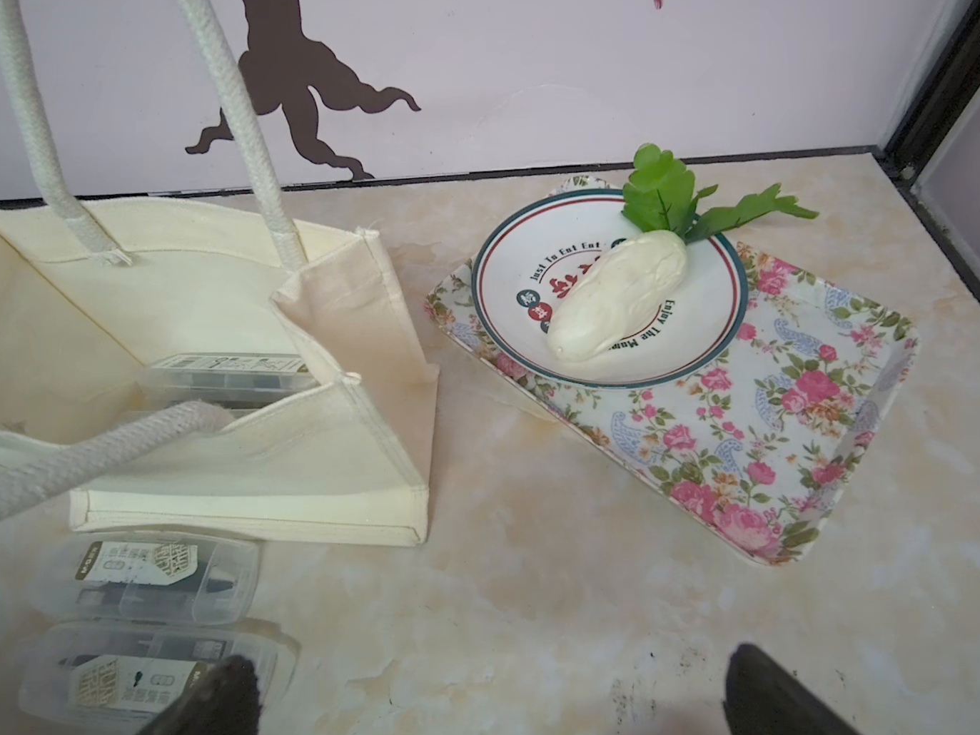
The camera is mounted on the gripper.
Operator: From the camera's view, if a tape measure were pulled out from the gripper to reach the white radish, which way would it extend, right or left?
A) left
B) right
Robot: B
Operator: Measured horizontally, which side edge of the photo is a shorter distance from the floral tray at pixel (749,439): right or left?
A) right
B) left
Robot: A
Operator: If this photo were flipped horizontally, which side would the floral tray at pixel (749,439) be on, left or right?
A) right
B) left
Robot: B
